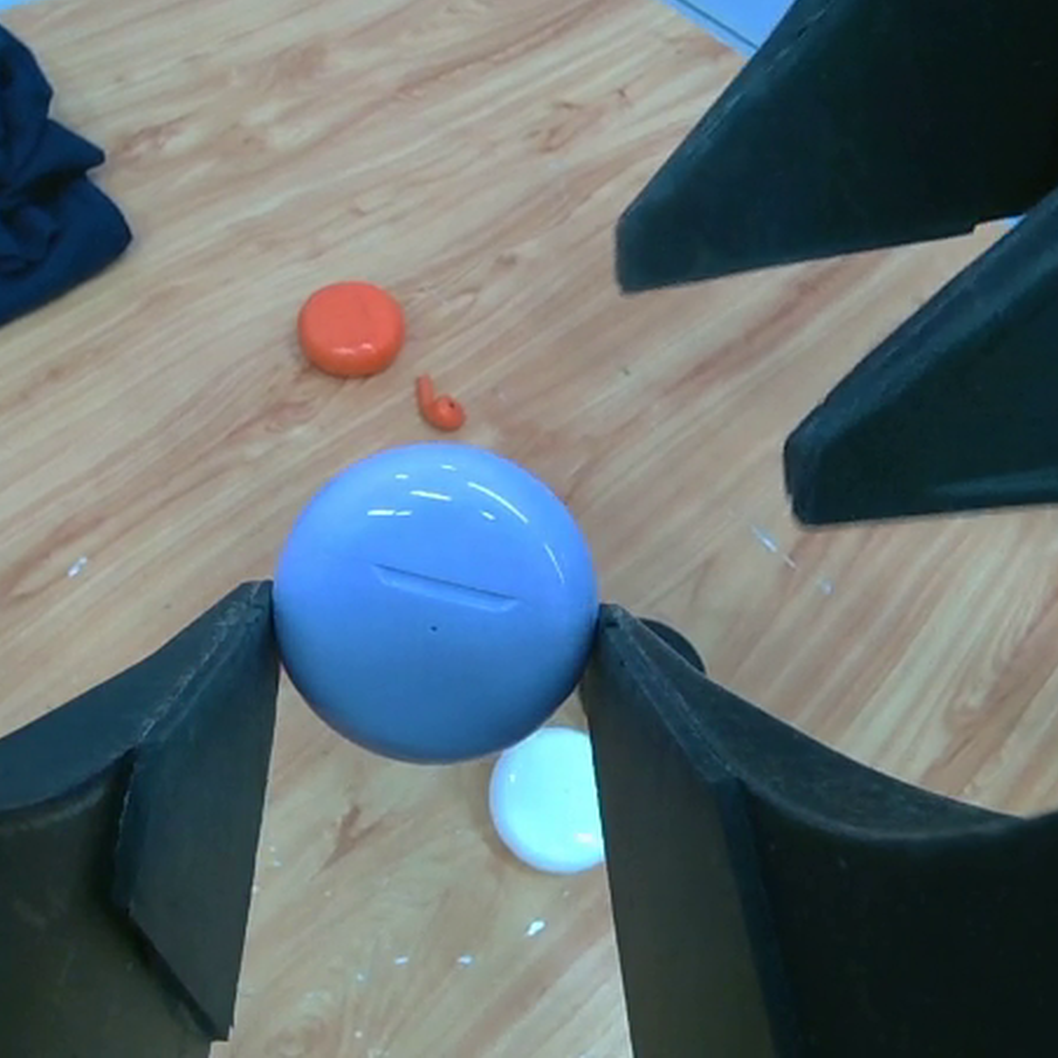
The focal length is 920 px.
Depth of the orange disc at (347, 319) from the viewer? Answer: Estimated at 41.5 cm.
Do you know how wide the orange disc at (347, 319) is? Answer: My estimate is 4.8 cm.
